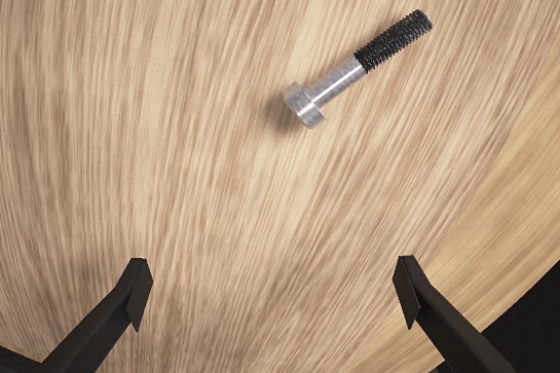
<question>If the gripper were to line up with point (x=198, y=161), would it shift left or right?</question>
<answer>Left, I think.</answer>
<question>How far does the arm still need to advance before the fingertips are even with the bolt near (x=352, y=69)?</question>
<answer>It's 3 centimetres.</answer>
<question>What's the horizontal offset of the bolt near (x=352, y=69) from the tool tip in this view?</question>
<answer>From here, 3 centimetres right.</answer>
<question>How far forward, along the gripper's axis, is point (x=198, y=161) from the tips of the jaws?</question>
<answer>Roughly 4 centimetres ahead of the tips.</answer>
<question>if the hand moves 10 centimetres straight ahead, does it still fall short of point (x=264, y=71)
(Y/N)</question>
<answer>N</answer>
